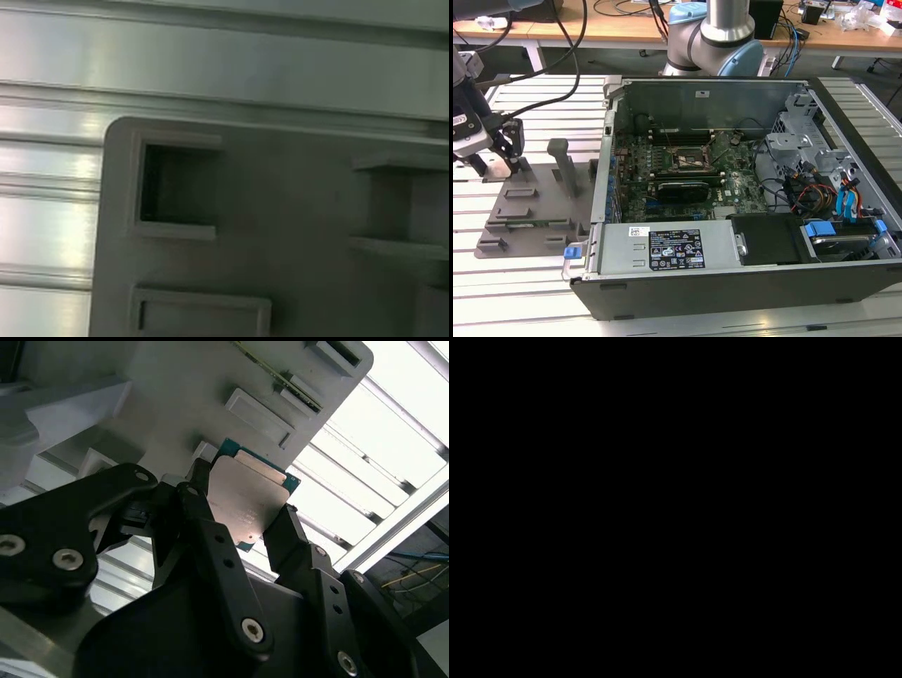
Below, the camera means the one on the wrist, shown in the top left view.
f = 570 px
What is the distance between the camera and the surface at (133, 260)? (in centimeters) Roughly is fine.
About 24 cm.
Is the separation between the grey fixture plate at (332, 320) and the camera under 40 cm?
Yes.
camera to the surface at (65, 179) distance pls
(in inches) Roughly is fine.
About 10 in.
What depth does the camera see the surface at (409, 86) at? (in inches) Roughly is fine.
About 10 in.
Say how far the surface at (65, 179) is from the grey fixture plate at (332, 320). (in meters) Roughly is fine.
About 0.13 m.
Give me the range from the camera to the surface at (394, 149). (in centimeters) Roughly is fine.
About 25 cm.
